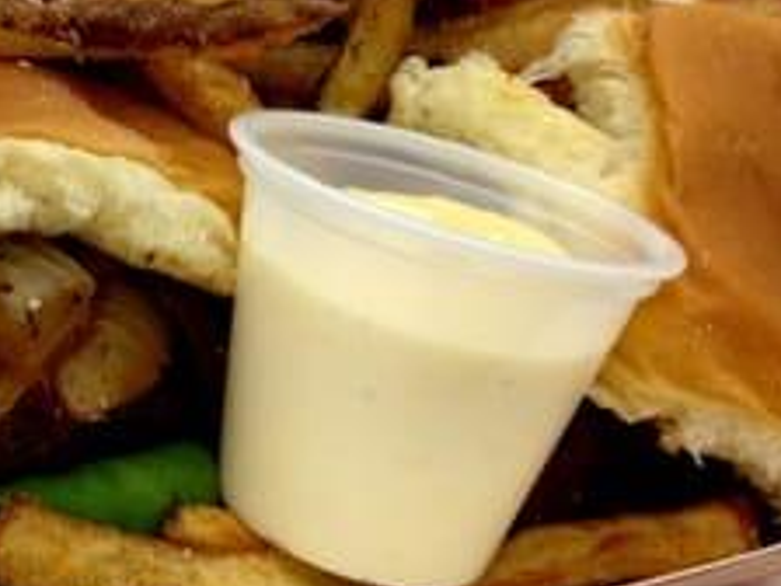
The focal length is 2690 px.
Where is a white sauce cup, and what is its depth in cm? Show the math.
Location: (409, 343)
Endpoints: (339, 573), (468, 148)
Span in pixels = sqrt((468 - 339)**2 + (573 - 148)**2) = 444 px
True span ~ 4.7 cm
Distance = focal length * true span / span in pixels = 2690 * 4.7 / 444 = 28.5 cm
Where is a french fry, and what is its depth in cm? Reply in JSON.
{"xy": [8, 15], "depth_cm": 30.0}
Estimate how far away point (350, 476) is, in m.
0.291
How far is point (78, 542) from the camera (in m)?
0.290
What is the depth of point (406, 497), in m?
0.290
